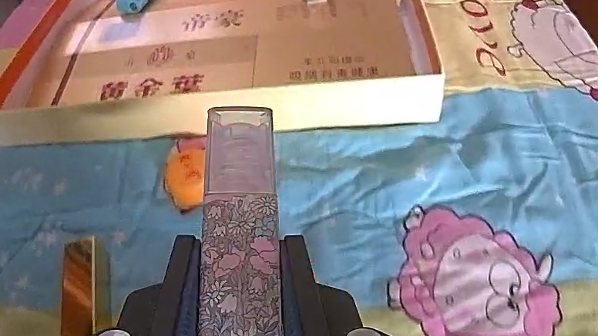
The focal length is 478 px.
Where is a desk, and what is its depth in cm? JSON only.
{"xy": [522, 139], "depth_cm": 22.9}
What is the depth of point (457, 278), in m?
0.187
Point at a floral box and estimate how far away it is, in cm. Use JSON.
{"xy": [239, 285], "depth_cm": 10.9}
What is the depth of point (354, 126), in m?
0.262
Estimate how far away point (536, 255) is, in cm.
18.3
